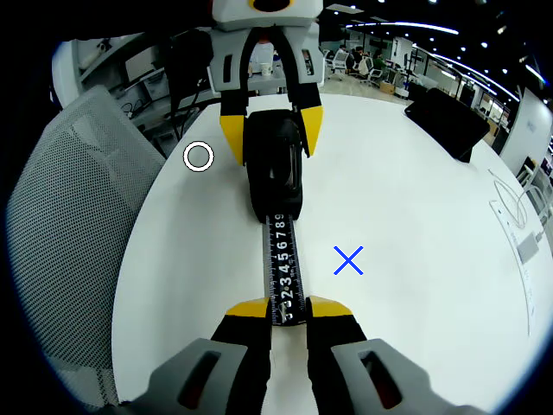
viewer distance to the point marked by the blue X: 14.4 centimeters
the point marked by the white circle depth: 25.2 centimeters
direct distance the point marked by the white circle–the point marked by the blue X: 24.9 centimeters
